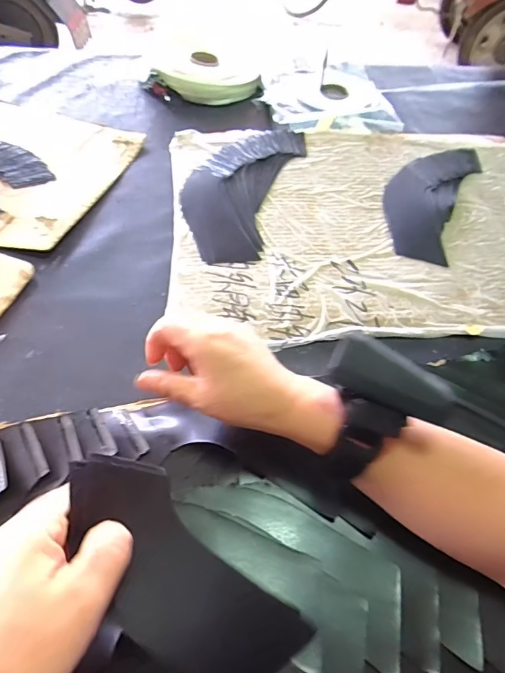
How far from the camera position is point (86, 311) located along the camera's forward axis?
0.402 meters

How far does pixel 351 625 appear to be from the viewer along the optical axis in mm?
256

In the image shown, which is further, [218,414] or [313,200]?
[313,200]

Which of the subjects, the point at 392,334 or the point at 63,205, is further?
the point at 63,205

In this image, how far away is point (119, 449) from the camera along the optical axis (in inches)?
12.16

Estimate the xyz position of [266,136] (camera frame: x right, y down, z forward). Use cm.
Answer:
(1.8, -26.9, 56.6)

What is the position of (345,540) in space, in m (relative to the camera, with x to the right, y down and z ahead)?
(0.061, 0.134, 0.284)

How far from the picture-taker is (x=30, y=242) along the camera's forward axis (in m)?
0.446

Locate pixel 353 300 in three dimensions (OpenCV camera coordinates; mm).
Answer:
(103, -37, 437)

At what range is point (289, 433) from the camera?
270mm

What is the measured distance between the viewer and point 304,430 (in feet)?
0.878

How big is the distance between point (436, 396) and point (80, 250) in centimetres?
37.8

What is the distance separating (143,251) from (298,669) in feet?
1.243

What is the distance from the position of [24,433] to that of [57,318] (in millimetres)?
122

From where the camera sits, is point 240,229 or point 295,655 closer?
point 295,655

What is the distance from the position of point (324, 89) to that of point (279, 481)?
62.2cm

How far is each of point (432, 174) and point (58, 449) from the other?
1.770ft

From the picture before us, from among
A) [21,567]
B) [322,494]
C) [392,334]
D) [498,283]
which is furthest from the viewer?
[498,283]

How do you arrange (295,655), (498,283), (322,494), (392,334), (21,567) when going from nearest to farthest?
(21,567)
(295,655)
(322,494)
(392,334)
(498,283)

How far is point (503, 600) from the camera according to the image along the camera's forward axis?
0.268m

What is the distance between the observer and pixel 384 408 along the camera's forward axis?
0.813 feet

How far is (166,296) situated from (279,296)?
11.3cm

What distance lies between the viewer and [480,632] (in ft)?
0.854
